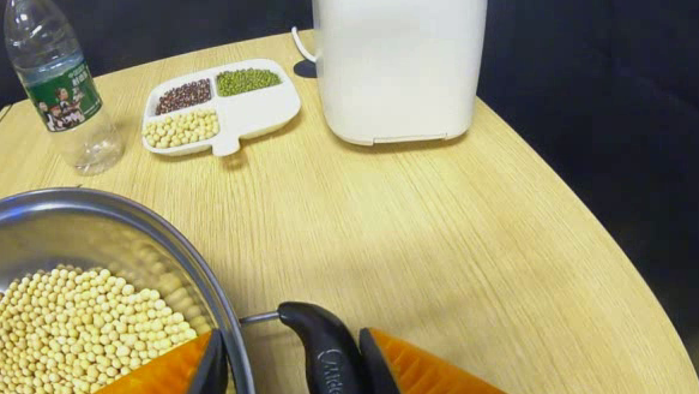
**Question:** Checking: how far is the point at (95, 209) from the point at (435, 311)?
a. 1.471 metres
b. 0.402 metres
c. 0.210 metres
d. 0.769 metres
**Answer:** c.

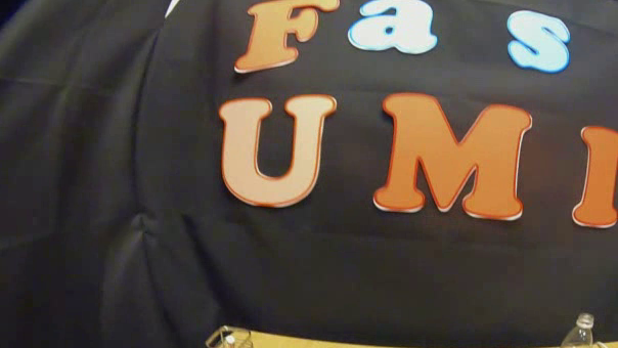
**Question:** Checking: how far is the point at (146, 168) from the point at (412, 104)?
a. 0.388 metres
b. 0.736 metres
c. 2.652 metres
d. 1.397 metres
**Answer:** b.

